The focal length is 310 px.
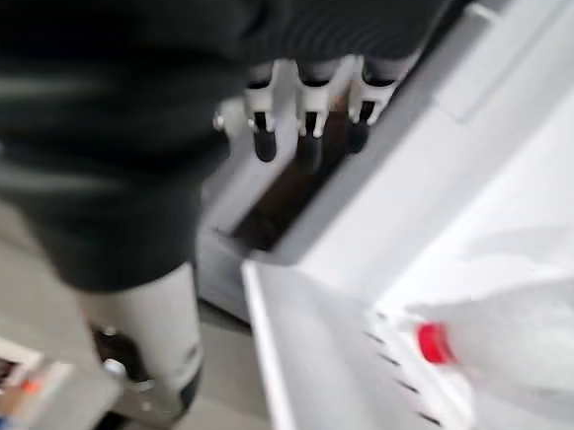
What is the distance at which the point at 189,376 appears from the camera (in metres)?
0.086

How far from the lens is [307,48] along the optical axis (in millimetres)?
65

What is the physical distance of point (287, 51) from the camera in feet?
0.208

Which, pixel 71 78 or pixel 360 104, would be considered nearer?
pixel 71 78

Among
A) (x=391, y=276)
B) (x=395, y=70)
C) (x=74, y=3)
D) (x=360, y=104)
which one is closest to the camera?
(x=74, y=3)

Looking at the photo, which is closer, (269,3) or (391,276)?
(269,3)

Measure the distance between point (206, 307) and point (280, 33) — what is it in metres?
0.321

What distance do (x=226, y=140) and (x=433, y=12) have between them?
52mm

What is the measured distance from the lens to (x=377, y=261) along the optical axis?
1.235 feet

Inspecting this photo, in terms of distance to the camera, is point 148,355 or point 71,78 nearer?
point 71,78

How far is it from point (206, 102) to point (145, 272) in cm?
3.7

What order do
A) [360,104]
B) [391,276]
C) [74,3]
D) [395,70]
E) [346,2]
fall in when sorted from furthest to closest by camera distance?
[391,276] → [360,104] → [395,70] → [346,2] → [74,3]

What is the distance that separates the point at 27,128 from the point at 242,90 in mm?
36

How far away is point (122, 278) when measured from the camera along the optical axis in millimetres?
63

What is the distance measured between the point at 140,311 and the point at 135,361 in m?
0.017

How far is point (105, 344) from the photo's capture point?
0.072 metres

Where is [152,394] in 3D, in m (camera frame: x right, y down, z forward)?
(-0.038, 0.051, 0.082)

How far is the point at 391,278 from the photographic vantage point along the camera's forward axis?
0.367 metres

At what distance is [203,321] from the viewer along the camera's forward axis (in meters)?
0.310

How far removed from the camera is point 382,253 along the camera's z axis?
0.377 metres

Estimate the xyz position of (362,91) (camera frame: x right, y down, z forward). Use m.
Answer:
(0.034, -0.057, 0.151)

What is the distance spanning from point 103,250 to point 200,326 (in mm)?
268

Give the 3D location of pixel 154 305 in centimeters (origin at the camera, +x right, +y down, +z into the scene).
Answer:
(-3.1, 2.1, 6.9)
